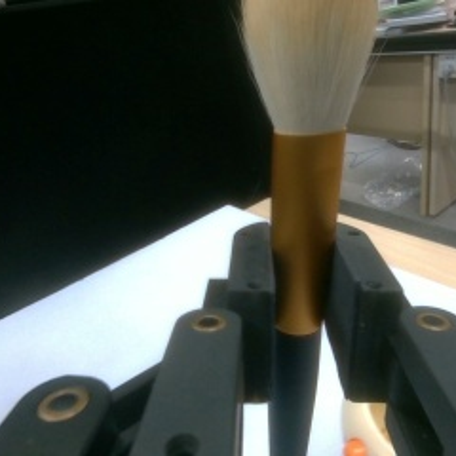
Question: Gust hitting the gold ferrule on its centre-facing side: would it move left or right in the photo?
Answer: right

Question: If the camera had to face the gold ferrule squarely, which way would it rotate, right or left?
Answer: right

